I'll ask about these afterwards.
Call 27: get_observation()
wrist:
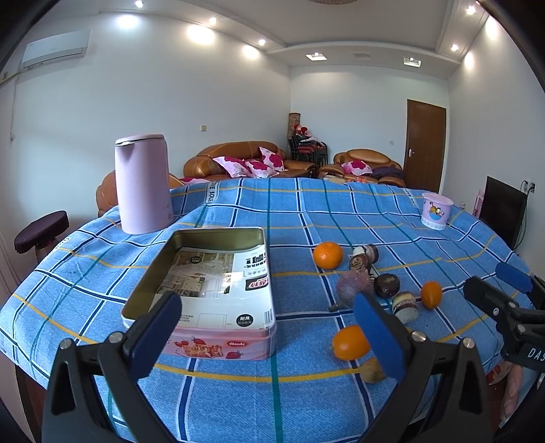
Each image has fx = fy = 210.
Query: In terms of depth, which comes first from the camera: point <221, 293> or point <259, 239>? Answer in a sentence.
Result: Of point <221, 293> and point <259, 239>, the lower depth value goes to point <221, 293>.
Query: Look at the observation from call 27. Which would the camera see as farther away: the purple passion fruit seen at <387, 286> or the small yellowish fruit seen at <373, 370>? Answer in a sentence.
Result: Out of the purple passion fruit seen at <387, 286> and the small yellowish fruit seen at <373, 370>, the one further from the camera is the purple passion fruit.
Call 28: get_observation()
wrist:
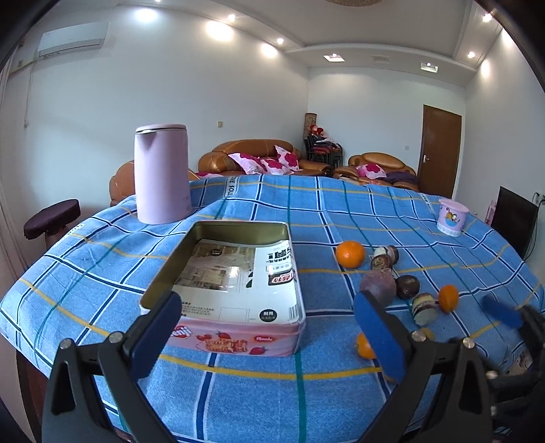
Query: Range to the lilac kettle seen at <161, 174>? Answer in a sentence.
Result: Along the camera's viewing axis, the lilac kettle seen at <161, 174> is 38 cm out.
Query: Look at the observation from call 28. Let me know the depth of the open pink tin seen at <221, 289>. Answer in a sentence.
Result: The camera depth at the open pink tin seen at <221, 289> is 25 cm.
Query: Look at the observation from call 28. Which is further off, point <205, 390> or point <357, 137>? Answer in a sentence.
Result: Of point <205, 390> and point <357, 137>, the one sitting further away is point <357, 137>.
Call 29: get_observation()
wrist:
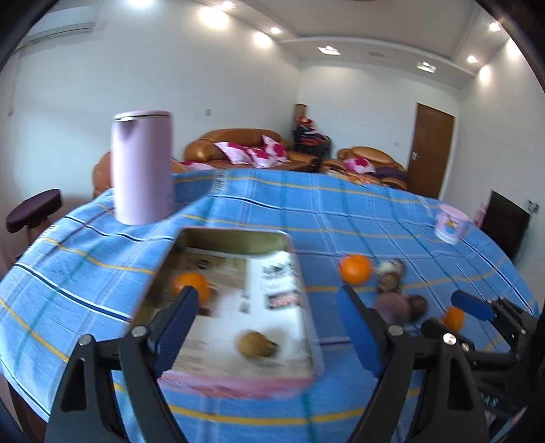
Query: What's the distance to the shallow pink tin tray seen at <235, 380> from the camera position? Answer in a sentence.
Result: The depth of the shallow pink tin tray seen at <235, 380> is 11 cm.
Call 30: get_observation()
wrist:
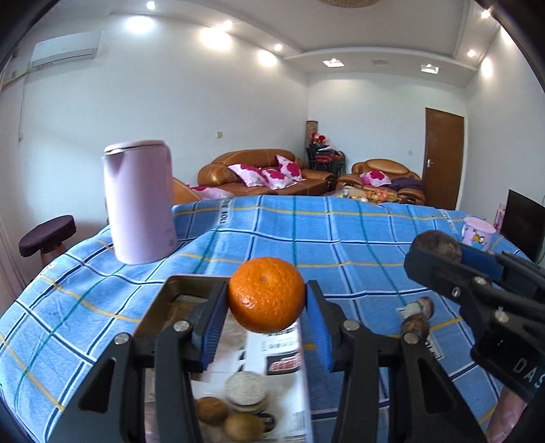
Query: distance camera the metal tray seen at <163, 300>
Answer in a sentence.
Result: The camera's distance to the metal tray seen at <163, 300> comes out to 21 cm.
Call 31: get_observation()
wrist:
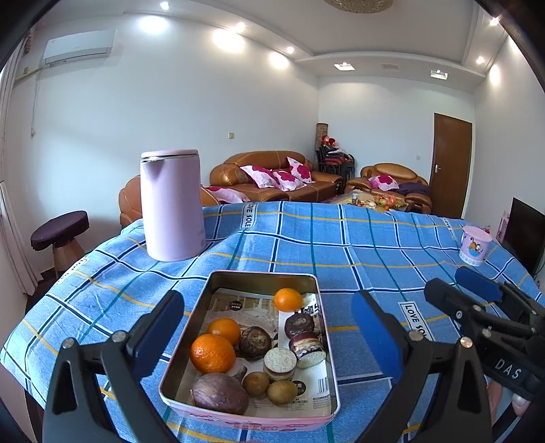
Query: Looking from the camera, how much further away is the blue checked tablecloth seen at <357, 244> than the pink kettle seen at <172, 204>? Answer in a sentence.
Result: Compared with the pink kettle seen at <172, 204>, the blue checked tablecloth seen at <357, 244> is farther from the lens by 10 cm.
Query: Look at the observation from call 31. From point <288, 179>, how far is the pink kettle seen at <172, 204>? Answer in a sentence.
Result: Point <288, 179> and the pink kettle seen at <172, 204> sit about 242 cm from each other.
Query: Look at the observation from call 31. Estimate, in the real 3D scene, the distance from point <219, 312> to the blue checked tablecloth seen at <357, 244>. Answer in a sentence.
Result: The estimated distance from the blue checked tablecloth seen at <357, 244> to point <219, 312> is 34 cm.
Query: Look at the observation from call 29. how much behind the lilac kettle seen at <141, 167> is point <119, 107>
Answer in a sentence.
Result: The depth gap between the lilac kettle seen at <141, 167> and the farther point <119, 107> is 110 cm.
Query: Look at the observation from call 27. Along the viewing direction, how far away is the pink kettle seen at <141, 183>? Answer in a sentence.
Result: The z-distance from the camera to the pink kettle seen at <141, 183> is 37 cm.
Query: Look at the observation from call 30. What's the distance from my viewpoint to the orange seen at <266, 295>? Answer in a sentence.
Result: The orange seen at <266, 295> is at a depth of 10 cm.
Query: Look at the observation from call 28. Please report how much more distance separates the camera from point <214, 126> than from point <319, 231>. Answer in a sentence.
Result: Seen from the camera, point <214, 126> lies further off than point <319, 231> by about 210 cm.
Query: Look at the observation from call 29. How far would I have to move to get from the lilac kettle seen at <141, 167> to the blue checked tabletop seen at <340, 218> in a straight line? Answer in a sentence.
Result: The direct distance between the lilac kettle seen at <141, 167> and the blue checked tabletop seen at <340, 218> works out to 42 cm.
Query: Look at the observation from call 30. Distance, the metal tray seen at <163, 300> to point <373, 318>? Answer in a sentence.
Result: The real-world distance between the metal tray seen at <163, 300> and point <373, 318> is approximately 25 cm.
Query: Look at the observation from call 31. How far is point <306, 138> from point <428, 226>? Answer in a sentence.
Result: A straight line from point <306, 138> to point <428, 226> would be 399 cm long.
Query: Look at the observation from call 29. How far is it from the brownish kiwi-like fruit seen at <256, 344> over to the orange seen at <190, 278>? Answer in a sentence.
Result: Measured in 3D, the distance from the brownish kiwi-like fruit seen at <256, 344> to the orange seen at <190, 278> is 10 cm.
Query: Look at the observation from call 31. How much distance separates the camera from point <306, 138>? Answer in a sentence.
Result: Point <306, 138> is at a depth of 394 cm.
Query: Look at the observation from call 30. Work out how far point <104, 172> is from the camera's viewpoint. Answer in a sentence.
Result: The distance between the lens and point <104, 172> is 26 cm.
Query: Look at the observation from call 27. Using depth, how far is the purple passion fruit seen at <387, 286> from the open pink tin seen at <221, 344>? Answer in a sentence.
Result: The purple passion fruit seen at <387, 286> and the open pink tin seen at <221, 344> sit about 21 cm from each other.
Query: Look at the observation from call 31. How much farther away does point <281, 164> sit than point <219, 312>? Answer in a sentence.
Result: From the camera, point <281, 164> is more distant than point <219, 312> by 280 cm.
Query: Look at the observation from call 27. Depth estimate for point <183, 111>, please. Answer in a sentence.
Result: The camera's distance to point <183, 111> comes out to 218 cm.
